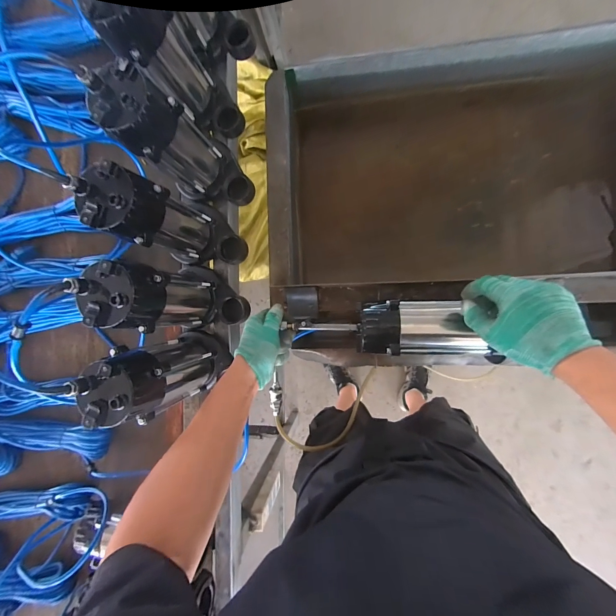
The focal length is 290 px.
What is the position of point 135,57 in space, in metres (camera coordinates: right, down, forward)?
(-0.237, -0.345, 0.404)

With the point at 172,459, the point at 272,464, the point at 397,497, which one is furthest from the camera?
the point at 272,464

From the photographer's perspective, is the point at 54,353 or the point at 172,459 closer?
the point at 172,459

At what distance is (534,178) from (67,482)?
1217 millimetres

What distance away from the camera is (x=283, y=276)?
0.575 meters

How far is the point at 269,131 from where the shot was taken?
0.567 meters

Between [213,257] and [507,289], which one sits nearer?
[507,289]

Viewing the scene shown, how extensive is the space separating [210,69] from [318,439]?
800mm

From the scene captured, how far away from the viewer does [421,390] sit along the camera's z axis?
3.903ft

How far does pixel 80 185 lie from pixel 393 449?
1.766ft

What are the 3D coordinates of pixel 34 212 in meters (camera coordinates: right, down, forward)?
(-0.577, -0.201, 0.617)

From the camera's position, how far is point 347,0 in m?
1.185

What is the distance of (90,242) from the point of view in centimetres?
60.2

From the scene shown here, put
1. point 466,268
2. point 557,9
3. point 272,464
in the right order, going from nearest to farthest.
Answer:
1. point 466,268
2. point 272,464
3. point 557,9

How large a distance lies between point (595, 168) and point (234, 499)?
1.086m

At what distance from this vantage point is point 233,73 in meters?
0.590

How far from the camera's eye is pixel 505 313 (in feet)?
1.133

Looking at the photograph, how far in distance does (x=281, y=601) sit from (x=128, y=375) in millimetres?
287

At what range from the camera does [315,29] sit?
1.263 m

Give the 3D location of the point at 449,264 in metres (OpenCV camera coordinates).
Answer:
(0.363, -0.113, 0.755)

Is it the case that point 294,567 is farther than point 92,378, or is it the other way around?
point 92,378

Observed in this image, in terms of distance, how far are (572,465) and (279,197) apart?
153.1 cm

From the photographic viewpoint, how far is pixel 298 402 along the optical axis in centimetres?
135.7
